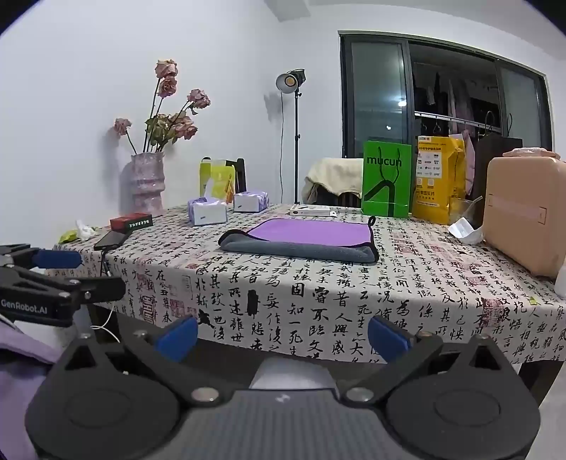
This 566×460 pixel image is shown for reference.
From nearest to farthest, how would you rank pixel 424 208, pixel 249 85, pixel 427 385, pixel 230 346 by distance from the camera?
pixel 427 385 < pixel 230 346 < pixel 424 208 < pixel 249 85

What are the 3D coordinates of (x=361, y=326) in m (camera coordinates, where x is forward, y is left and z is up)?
(0.345, -0.105, -0.099)

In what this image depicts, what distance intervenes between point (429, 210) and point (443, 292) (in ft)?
2.037

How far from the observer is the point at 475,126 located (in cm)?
232.3

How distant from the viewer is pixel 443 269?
15.63 inches

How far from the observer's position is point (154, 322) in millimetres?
462

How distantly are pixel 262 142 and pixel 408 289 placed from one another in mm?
1880

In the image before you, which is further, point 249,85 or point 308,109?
point 308,109

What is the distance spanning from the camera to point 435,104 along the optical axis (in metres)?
2.633

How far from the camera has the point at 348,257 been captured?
1.426 ft

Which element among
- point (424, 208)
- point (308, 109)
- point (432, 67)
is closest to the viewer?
point (424, 208)

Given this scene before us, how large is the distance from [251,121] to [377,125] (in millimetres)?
1209

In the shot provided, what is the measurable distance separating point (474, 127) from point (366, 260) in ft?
11.049

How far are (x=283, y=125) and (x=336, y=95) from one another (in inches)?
23.38

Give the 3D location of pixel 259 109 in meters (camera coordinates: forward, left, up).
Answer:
(1.825, 0.198, 1.133)

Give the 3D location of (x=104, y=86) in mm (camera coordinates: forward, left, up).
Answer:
(610, 628, 587)

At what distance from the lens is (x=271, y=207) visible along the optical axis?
1.032 meters

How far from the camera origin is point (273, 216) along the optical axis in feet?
2.784

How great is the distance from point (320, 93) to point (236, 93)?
898 mm

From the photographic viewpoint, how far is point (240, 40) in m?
1.358

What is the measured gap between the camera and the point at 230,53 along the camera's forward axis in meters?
1.298

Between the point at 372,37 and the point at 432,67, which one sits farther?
the point at 432,67

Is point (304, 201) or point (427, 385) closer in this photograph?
point (427, 385)
